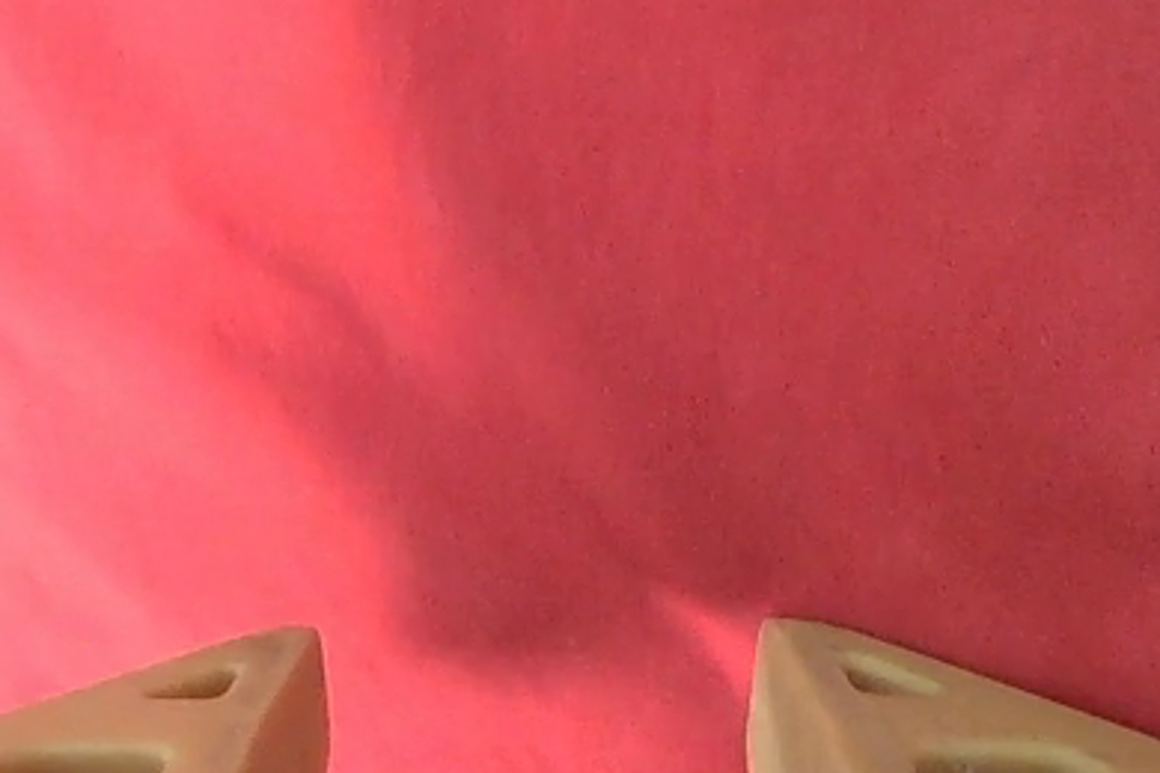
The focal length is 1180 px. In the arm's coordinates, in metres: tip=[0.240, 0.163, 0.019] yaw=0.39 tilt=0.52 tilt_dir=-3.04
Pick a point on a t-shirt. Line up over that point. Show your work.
T-shirt: pixel (524, 123)
Going straight down, the gripper lands at: (600, 611)
Offset right in the picture ≈ -0.006 m
Offset up in the picture ≈ 0.044 m
Picture right, in the arm's axes = (cos(yaw), sin(yaw)) = (cos(0.39), sin(0.39)) = (0.925, 0.380)
Picture up, in the arm's axes = (-sin(yaw), cos(yaw)) = (-0.380, 0.925)
Move = offset right × picture right + offset up × picture up = -0.006 × (0.925, 0.380) + 0.044 × (-0.380, 0.925) = (-0.022, 0.038) m
Target = tip + move = (0.240, 0.163) + (-0.022, 0.038) = (0.218, 0.201) m
Distance to move = √((-0.022)² + 0.038²) = 0.044 m
Lined up before moving (within 0.02 m)? 0.044 ≥ 0.02, so no
